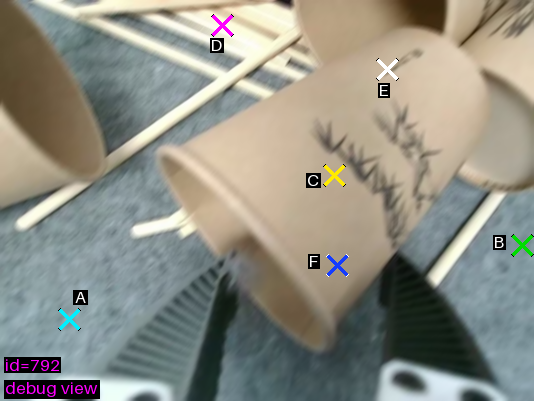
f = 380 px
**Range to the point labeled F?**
approx. 3.3 inches

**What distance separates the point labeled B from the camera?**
approx. 6.5 inches

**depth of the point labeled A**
approx. 5.7 inches

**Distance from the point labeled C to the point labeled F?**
approx. 0.8 inches

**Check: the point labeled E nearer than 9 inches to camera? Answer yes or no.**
yes

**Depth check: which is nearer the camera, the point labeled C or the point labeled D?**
the point labeled C

